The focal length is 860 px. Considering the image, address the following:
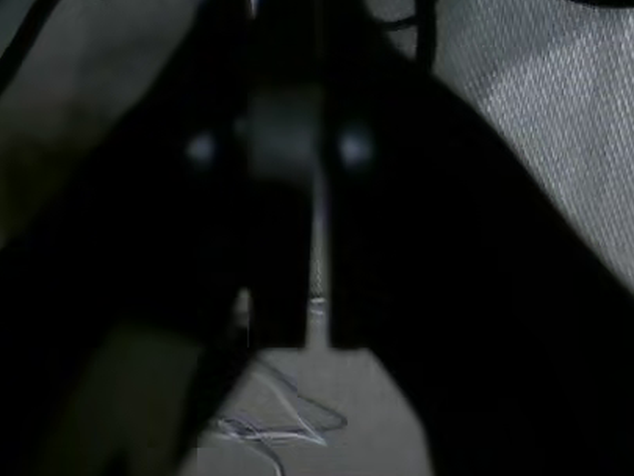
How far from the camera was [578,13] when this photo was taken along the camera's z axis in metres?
0.715

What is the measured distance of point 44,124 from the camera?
35.86 inches

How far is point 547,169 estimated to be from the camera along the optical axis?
849mm

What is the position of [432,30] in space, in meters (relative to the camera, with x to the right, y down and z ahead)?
(0.101, -0.181, 0.733)

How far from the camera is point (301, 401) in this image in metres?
1.241

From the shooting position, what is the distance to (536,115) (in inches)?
31.52

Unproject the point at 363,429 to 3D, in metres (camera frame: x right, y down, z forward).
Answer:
(0.066, 0.266, 1.272)

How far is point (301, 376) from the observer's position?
119.6 cm

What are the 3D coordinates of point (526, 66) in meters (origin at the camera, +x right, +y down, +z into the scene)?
(0.188, -0.154, 0.761)

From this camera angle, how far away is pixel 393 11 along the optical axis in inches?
28.93

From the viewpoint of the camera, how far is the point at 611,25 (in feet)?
2.361

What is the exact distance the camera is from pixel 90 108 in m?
0.885
